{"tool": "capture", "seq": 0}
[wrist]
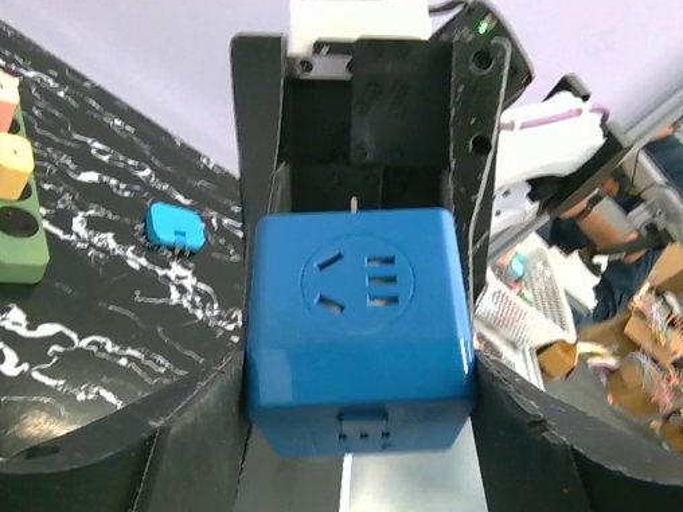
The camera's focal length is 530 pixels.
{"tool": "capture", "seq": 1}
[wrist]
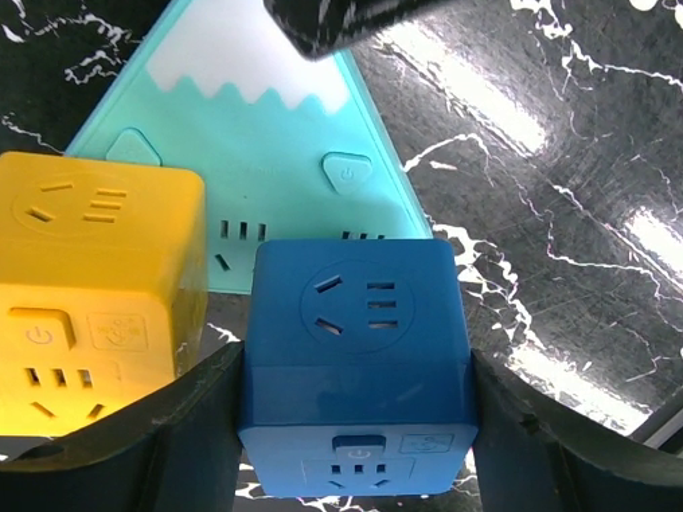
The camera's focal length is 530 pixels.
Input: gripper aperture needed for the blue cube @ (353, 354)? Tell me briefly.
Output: Looks like 5.6 cm.
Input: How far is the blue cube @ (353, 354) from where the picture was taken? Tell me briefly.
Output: Depth: 13.1 cm.
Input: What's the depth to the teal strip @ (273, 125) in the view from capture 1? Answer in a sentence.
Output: The depth is 15.8 cm.
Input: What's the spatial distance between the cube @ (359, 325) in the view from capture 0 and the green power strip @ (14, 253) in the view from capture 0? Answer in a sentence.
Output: The distance is about 45.0 cm.
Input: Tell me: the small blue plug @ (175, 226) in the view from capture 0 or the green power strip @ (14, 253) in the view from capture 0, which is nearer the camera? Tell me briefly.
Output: The green power strip, by the look of it.
